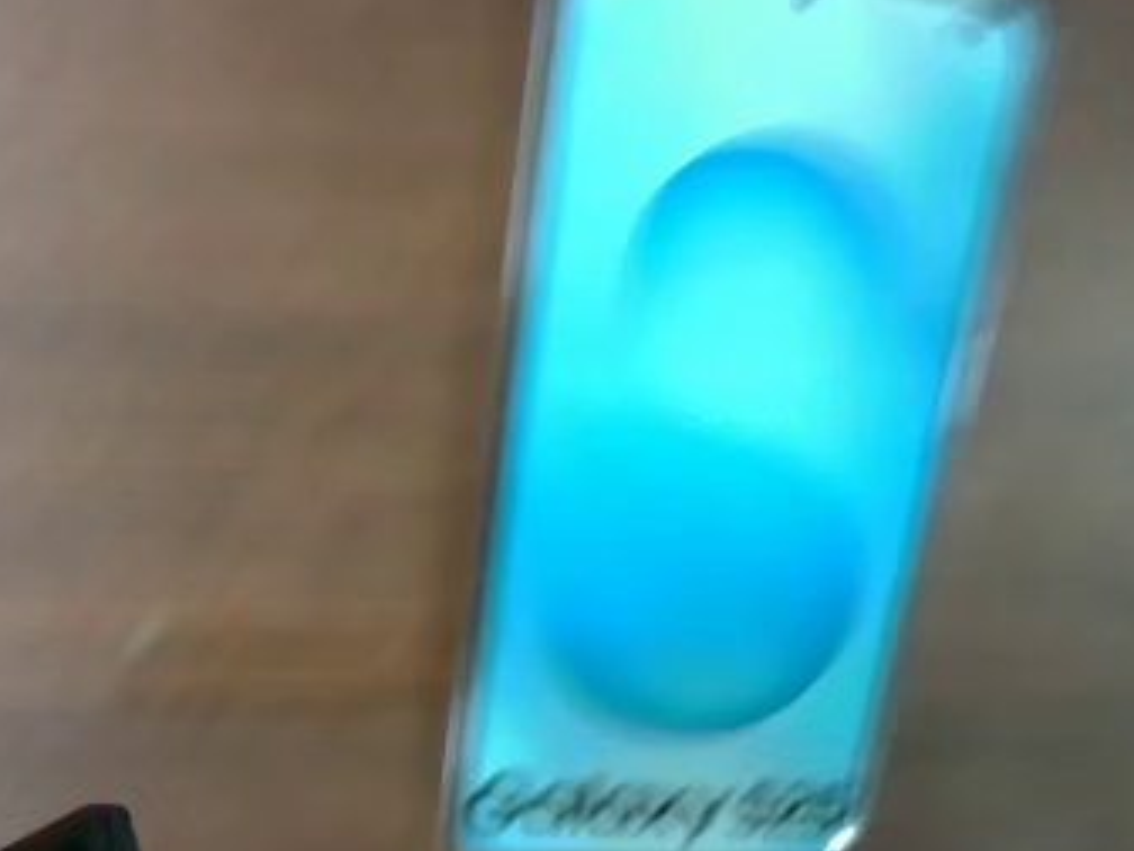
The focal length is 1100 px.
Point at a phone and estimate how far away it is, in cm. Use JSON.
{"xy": [784, 69], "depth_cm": 15.3}
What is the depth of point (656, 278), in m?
0.157
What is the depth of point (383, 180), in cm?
15.3
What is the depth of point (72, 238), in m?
0.146
